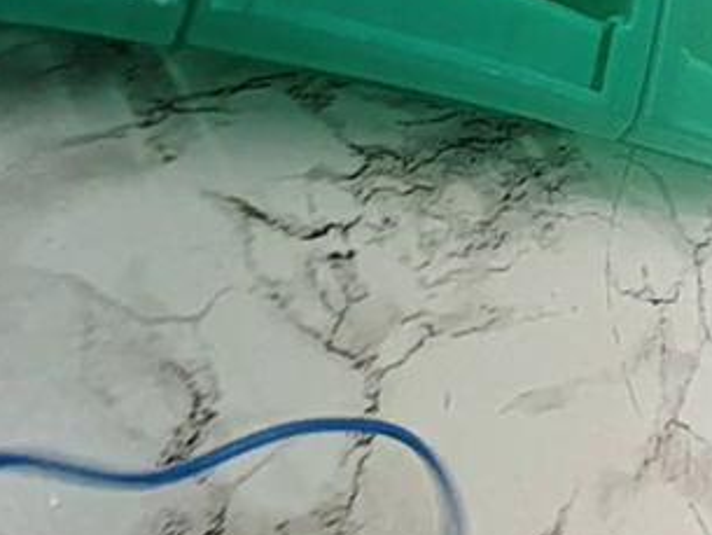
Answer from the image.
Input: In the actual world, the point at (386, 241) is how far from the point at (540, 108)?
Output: 49 mm
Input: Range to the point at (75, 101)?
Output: 151 mm
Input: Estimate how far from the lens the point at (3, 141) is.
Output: 138 mm
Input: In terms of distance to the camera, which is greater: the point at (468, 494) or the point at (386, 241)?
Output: the point at (386, 241)
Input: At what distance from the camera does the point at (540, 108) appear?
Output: 181 mm
